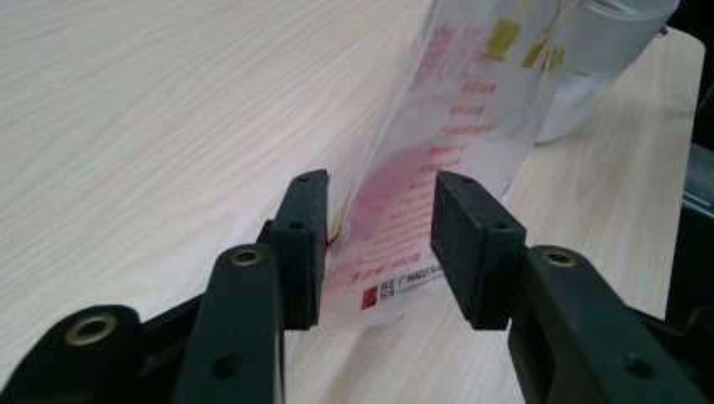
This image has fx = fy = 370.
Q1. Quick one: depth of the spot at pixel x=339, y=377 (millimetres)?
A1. About 173 mm.

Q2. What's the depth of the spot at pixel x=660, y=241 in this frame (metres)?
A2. 0.242 m, roughly.

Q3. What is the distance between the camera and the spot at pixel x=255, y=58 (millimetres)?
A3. It's 310 mm away.

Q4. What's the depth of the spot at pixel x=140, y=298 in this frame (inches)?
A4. It's 7.3 in away.

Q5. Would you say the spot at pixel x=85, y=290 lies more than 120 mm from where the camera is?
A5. yes

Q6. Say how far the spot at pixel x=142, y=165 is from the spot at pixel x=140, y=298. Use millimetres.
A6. I'd say 91 mm.

